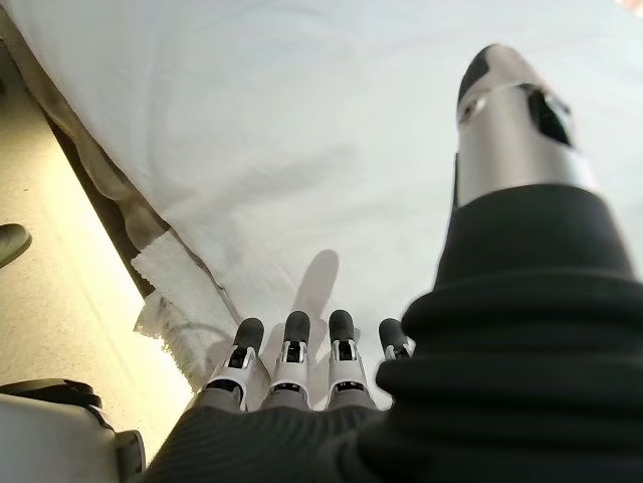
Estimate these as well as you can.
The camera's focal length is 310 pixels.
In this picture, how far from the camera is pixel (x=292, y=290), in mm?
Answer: 184 millimeters.
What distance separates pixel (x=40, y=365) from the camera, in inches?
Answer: 14.1 inches.
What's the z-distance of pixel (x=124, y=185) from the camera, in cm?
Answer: 28.6 centimeters.
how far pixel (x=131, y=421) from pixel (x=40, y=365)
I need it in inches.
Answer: 4.9 inches.
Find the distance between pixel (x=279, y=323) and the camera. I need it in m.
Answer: 0.190 meters.
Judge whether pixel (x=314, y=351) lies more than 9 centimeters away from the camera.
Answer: Yes.
